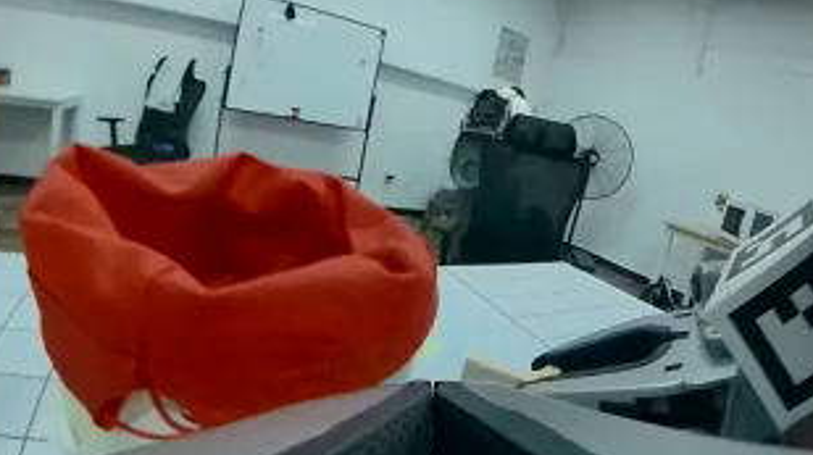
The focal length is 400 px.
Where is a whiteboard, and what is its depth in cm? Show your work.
Location: (306, 64)
Edge pixels: (295, 119), (316, 10)
Size in pixels = √((316 − 295)² + (119 − 10)²) = 111 px
True size ≈ 87.4 cm
Depth = focal length × true size / size in pixels = 400 × 87.4 / 111 = 315.0 cm
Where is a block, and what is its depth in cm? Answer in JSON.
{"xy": [769, 316], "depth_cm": 12.4}
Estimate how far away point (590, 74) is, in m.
4.079
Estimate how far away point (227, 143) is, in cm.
289.0
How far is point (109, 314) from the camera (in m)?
0.090
